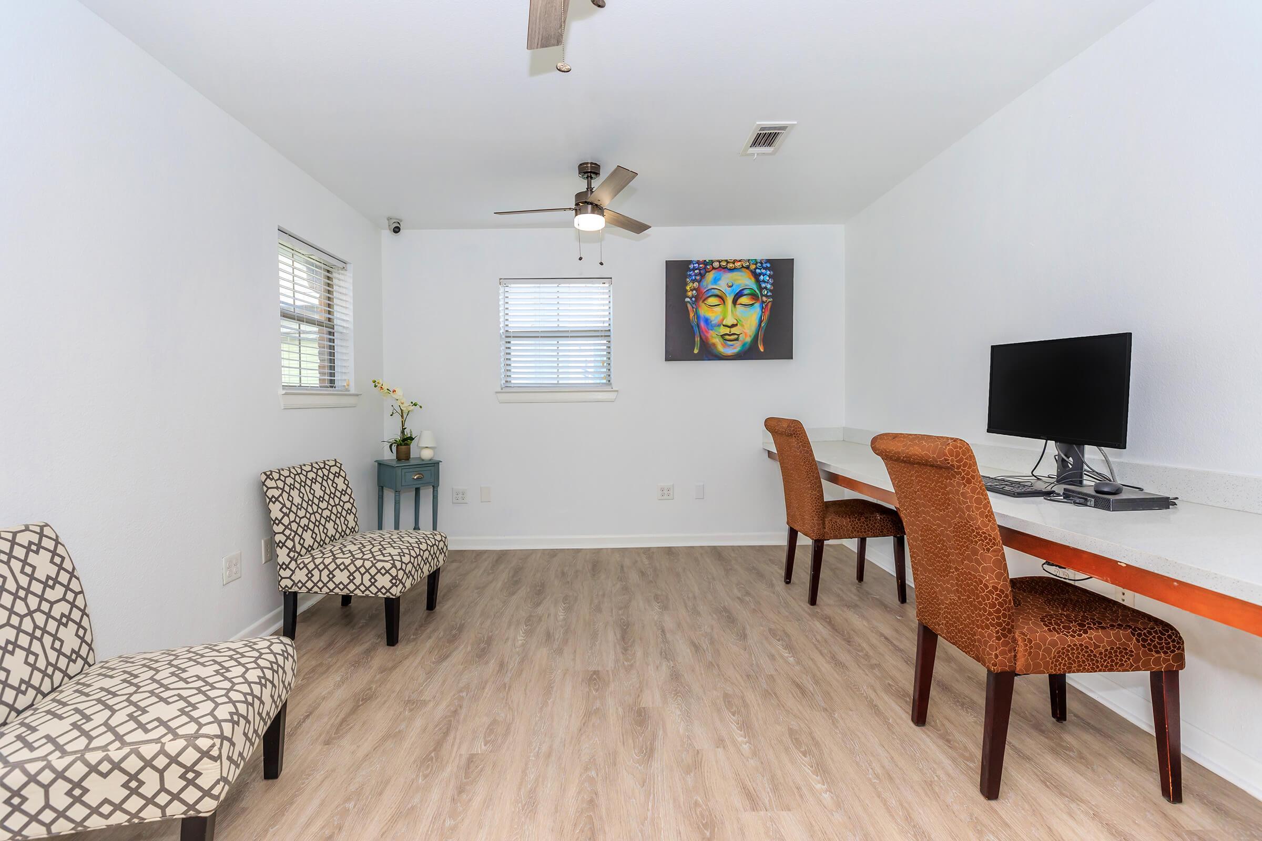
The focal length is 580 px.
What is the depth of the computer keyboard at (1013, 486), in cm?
196.9
